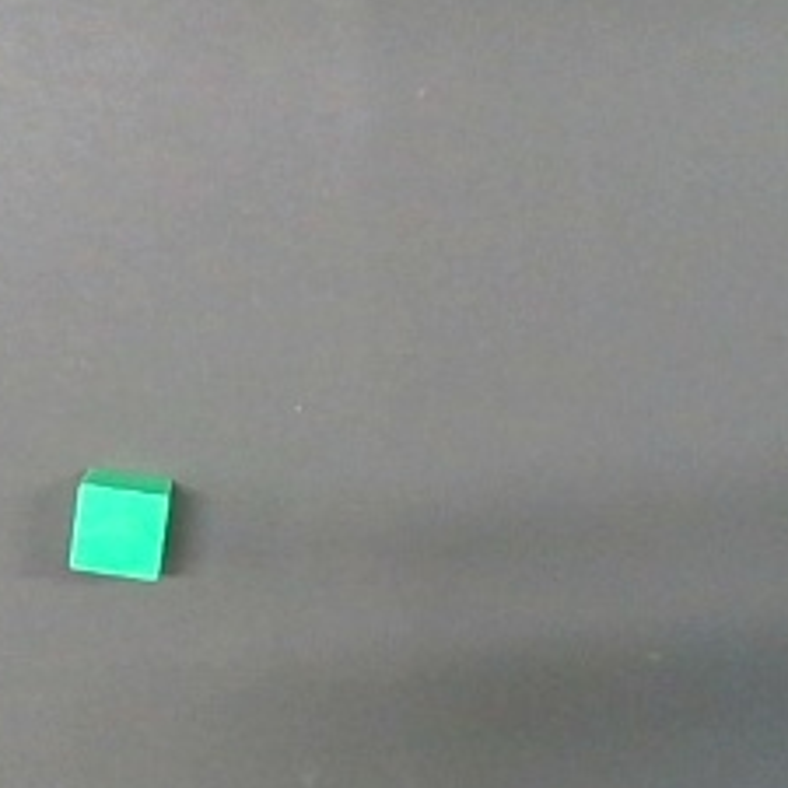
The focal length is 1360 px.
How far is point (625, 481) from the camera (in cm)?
56.8
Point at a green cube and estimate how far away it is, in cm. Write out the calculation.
Position in the image: (124, 509)
Edge pixels: (114, 574), (126, 473)
Size in pixels = √((126 - 114)² + (574 - 473)²) = 102 px
True size ≈ 4.2 cm
Distance = focal length · true size / size in pixels = 1360 · 4.2 / 102 = 56.0 cm
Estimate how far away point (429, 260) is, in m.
0.56
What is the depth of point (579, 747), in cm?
58.3
